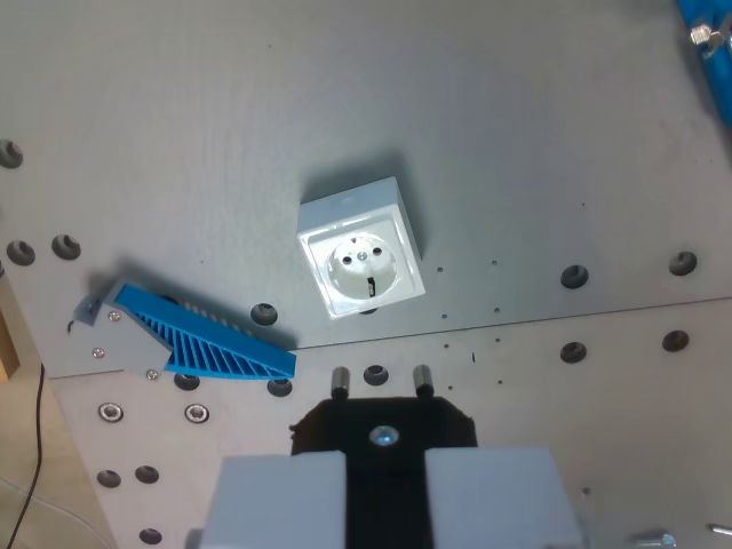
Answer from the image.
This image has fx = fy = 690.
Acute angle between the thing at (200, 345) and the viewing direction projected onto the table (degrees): 61°
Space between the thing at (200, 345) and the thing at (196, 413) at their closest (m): 0.059 meters
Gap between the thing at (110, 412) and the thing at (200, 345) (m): 0.084 meters
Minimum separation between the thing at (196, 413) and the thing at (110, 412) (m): 0.047 meters
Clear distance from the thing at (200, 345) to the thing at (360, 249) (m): 0.063 meters
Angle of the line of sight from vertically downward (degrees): 28°
